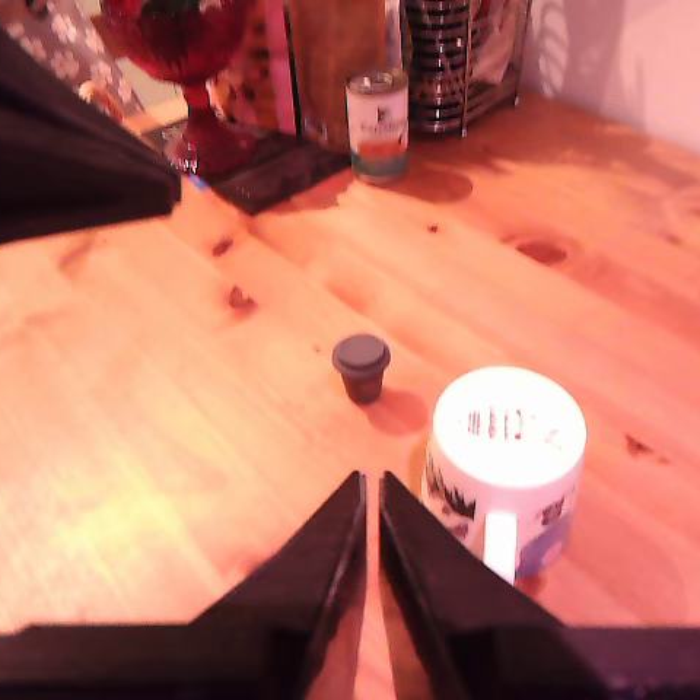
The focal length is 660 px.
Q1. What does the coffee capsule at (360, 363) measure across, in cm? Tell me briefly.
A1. About 3.1 centimeters, judging by the image.

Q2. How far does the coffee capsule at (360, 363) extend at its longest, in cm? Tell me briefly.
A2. I'd say 4.7 centimeters.

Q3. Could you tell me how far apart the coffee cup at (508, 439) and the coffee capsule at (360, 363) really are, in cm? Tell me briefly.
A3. The distance is about 12.6 centimeters.

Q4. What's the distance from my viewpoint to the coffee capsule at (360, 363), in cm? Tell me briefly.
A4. 39.7 centimeters or so.

